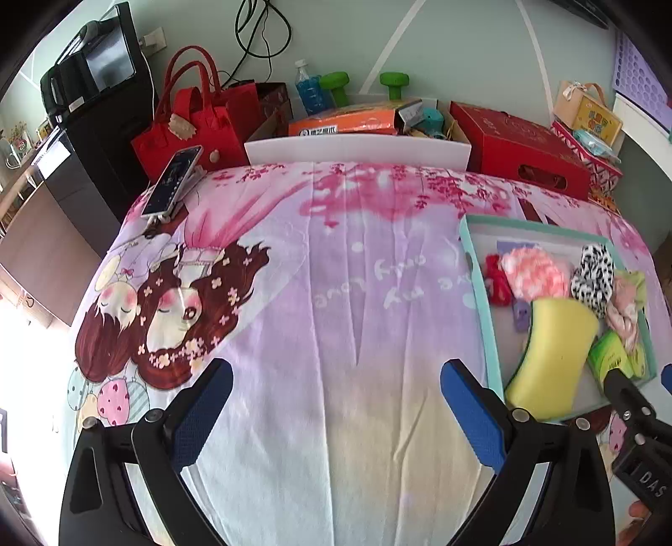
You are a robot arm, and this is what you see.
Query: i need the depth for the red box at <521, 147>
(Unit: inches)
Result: 14.2 inches.
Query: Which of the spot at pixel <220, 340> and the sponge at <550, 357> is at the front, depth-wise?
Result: The sponge at <550, 357>.
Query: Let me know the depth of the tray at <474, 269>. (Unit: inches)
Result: 9.2 inches.
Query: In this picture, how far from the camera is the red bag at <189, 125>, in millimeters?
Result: 386 millimeters.
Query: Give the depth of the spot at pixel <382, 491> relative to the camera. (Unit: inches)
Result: 6.0 inches.
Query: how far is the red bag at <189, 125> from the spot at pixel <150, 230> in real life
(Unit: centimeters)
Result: 24.2 centimeters.
